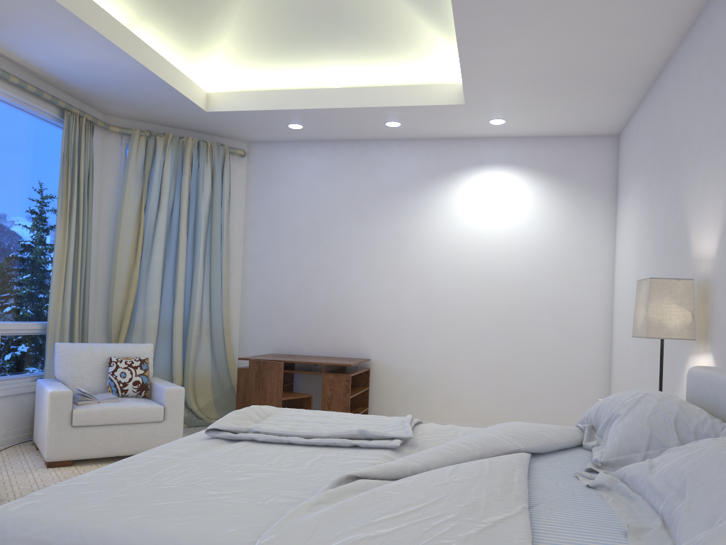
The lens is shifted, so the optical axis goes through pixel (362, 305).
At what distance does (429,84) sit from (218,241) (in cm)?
220

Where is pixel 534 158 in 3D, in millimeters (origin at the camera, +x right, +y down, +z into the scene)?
(1419, -1217, 5181)

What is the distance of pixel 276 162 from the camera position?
18.5ft

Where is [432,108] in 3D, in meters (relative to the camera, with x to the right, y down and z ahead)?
(0.51, -1.45, 4.59)

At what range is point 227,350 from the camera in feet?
18.2

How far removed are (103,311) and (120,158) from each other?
1253 millimetres

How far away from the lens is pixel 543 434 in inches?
87.9

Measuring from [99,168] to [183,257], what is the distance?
0.95 meters

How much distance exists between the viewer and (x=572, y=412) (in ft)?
16.6

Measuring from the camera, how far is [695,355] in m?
2.93

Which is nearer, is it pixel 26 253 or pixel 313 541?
pixel 313 541

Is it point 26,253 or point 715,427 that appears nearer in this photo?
point 715,427

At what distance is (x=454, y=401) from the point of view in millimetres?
5261

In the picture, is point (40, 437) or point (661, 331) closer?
point (661, 331)

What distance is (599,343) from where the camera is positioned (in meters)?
5.04

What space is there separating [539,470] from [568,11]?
7.66ft

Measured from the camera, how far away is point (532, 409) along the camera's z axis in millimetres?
5130

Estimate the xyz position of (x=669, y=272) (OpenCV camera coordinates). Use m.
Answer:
(1.67, -0.19, 3.43)

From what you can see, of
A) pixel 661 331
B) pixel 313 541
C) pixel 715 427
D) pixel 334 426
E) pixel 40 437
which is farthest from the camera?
pixel 40 437

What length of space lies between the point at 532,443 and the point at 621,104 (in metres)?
3.16

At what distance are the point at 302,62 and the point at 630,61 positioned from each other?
2.29 metres

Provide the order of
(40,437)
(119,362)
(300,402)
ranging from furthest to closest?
(300,402) > (119,362) > (40,437)

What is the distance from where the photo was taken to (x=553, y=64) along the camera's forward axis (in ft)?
12.3
